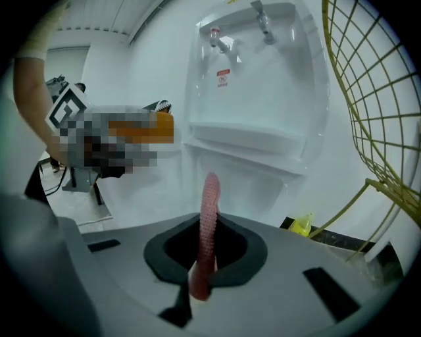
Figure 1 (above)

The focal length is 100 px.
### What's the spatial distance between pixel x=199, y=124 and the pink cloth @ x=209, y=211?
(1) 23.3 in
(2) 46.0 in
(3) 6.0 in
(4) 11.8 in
3

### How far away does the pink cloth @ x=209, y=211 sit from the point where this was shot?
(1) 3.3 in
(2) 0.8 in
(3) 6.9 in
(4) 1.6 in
1

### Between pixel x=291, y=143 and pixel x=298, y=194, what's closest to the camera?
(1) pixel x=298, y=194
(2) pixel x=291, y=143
2

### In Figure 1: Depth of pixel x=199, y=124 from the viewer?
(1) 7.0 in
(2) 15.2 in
1

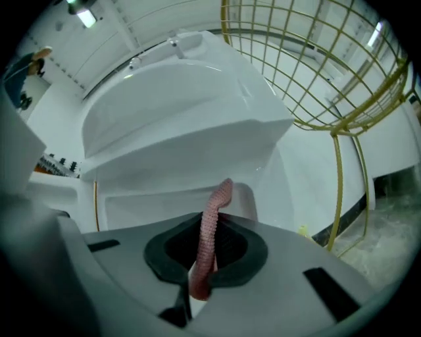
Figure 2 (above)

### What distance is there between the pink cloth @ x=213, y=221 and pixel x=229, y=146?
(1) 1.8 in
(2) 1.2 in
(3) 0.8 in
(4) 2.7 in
4

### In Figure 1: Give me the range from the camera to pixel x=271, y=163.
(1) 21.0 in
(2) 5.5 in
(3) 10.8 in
2

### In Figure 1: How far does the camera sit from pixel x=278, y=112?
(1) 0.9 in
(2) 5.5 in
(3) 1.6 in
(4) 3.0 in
2

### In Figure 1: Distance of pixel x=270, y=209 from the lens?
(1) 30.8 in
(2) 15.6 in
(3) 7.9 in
3

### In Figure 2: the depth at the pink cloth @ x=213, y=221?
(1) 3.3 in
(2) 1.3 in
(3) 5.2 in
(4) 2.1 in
1

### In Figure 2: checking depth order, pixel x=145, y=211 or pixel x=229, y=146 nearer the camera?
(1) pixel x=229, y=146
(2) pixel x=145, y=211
1

